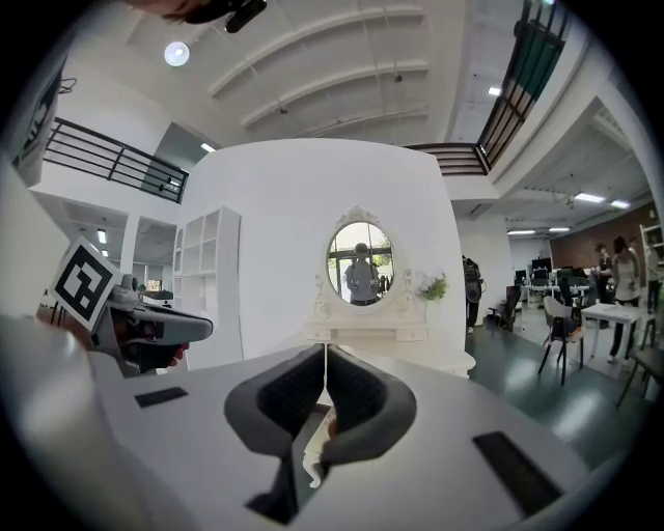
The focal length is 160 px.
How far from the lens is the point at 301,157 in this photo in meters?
1.270

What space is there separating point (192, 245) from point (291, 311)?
52.75 inches

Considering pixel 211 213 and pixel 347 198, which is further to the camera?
pixel 211 213

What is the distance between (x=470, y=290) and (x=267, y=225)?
3.275 meters

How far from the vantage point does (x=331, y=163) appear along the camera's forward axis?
3.781 ft

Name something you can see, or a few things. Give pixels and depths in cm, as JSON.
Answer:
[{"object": "table", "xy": [399, 343], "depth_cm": 75.8}]

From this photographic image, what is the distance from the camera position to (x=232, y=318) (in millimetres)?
1314

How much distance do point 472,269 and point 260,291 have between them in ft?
11.318

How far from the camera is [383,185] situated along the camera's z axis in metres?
1.000

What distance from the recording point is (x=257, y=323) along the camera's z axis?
1277 mm

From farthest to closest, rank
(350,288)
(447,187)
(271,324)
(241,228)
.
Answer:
(447,187)
(241,228)
(271,324)
(350,288)

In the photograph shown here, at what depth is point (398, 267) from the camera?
91.9 cm

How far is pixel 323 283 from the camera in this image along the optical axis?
1.055 metres

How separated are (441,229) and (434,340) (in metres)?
0.677

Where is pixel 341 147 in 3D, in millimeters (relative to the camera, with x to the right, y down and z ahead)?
(113, -1040, 1147)

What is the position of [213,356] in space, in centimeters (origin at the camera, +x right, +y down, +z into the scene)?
(-98.7, 74.8, 106.1)

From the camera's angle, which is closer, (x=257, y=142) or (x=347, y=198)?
(x=347, y=198)

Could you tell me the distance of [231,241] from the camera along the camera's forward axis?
4.533 feet
